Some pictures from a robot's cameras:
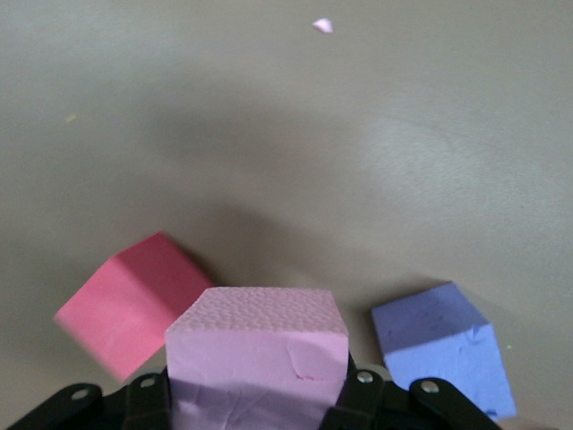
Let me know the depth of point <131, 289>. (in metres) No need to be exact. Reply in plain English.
The camera is 0.20 m from point <131, 289>.
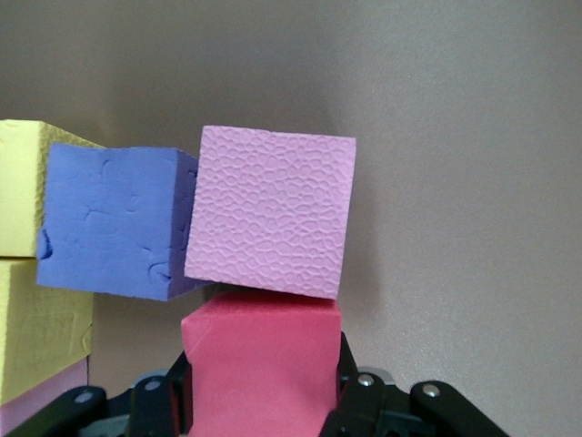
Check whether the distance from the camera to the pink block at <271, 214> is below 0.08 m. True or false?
false
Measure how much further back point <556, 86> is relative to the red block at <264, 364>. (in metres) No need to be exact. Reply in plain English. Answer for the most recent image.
Point <556, 86> is farther by 0.05 m.
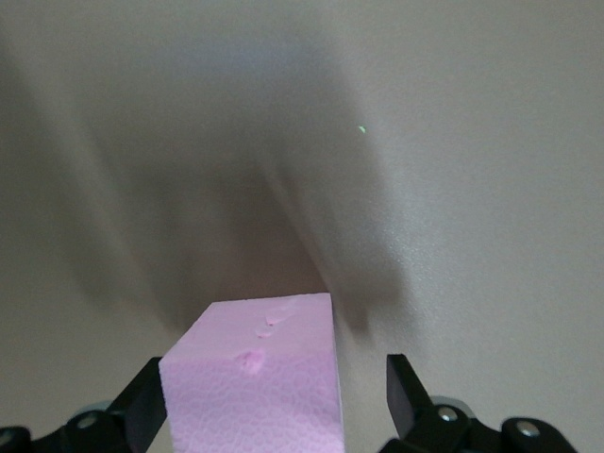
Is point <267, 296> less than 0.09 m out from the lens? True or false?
false
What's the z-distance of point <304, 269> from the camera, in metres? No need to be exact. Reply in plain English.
Point <304, 269> sits about 0.18 m away.
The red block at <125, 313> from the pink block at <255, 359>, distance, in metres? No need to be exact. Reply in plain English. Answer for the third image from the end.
Estimated: 0.13 m.
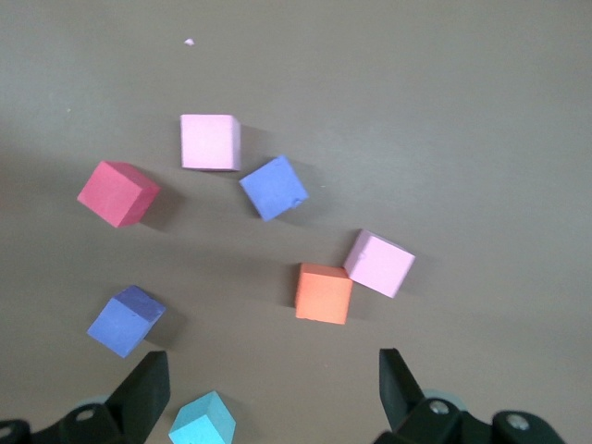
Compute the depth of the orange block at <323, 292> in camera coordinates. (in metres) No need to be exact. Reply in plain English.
The depth is 0.44 m.
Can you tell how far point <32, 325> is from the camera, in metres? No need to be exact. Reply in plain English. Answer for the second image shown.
Roughly 0.16 m from the viewpoint.
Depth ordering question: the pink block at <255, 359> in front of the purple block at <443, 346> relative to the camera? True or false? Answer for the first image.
true
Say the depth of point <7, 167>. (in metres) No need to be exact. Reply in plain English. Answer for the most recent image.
0.48 m.
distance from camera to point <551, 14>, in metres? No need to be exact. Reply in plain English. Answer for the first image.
Roughly 0.20 m from the viewpoint.
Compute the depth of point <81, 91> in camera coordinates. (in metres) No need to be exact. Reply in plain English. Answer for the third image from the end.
Looks like 0.21 m.
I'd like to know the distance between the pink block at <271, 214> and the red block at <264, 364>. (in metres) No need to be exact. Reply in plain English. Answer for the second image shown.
That's roughly 0.06 m.
